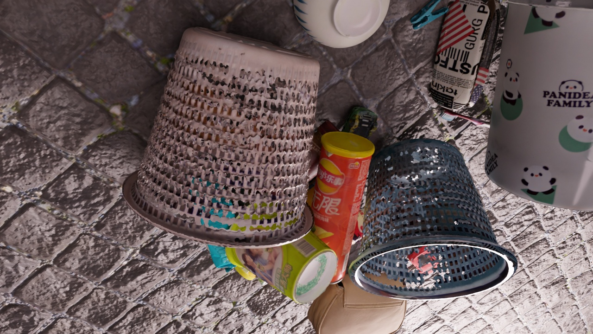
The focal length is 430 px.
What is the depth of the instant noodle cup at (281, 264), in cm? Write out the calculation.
Edges: (238, 272), (335, 253)
Actual size across the line of sight ≈ 13.2 cm
Apparent size = √((335 - 238)² + (272 - 253)²) = 99 px
Distance = focal length · actual size / apparent size = 430 · 13.2 / 99 = 57.3 cm
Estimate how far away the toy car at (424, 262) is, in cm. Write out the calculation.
Edges: (414, 250), (432, 273)
Actual size across the line of sight ≈ 6.2 cm
Apparent size = √((432 - 414)² + (273 - 250)²) = 29 px
Distance = focal length · actual size / apparent size = 430 · 6.2 / 29 = 91.9 cm
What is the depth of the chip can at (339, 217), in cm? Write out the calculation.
Edges: (354, 133), (331, 283)
Actual size across the line of sight ≈ 21.5 cm
Apparent size = √((354 - 331)² + (283 - 133)²) = 152 px
Distance = focal length · actual size / apparent size = 430 · 21.5 / 152 = 60.8 cm
